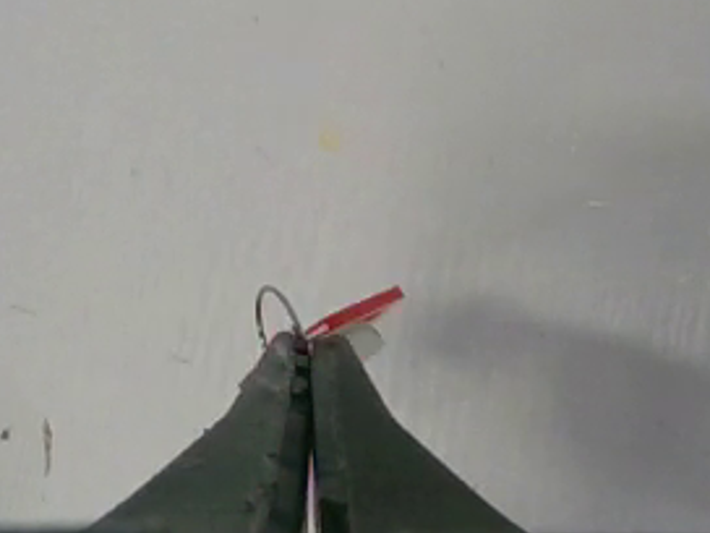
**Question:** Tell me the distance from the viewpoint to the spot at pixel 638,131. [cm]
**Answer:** Around 22.2cm

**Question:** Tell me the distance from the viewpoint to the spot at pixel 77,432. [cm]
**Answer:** Around 28.1cm

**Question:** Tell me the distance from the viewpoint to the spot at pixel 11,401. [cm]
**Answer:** Around 29.3cm

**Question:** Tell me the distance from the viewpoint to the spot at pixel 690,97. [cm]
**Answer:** Around 21.8cm

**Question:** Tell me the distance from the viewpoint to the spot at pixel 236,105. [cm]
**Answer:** Around 27.0cm

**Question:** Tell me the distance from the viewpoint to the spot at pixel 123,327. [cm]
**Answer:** Around 27.8cm

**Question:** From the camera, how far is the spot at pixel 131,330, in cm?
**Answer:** Around 27.7cm

